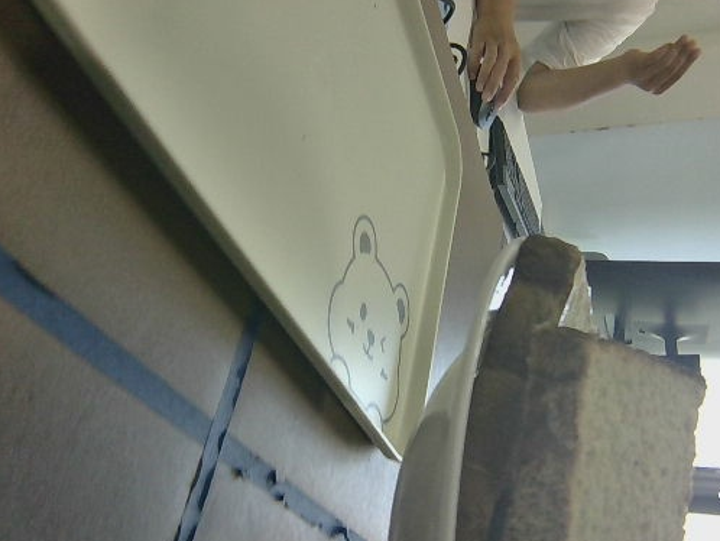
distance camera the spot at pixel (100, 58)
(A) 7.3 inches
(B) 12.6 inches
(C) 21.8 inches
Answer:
A
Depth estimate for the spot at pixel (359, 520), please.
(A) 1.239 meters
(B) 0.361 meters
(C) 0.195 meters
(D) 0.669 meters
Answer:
B
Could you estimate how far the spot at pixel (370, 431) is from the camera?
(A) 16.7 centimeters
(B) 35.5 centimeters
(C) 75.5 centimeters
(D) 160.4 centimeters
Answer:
B
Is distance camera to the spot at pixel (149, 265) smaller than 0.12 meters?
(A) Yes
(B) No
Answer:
B
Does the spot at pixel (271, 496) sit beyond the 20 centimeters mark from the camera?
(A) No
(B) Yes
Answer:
B
